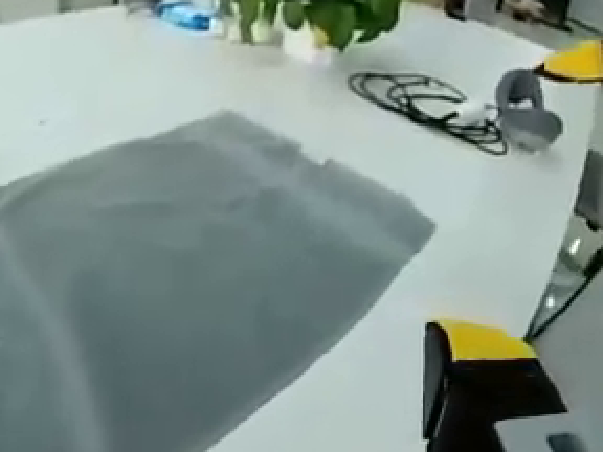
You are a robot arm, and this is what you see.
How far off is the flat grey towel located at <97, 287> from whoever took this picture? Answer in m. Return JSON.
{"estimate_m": 0.336}

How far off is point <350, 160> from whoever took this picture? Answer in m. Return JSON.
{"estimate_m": 0.571}

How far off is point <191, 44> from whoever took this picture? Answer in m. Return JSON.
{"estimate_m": 0.846}

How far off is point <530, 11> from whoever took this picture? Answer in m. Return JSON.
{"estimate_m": 4.831}

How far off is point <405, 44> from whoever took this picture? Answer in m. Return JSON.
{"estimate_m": 1.101}

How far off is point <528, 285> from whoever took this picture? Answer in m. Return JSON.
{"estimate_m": 0.431}

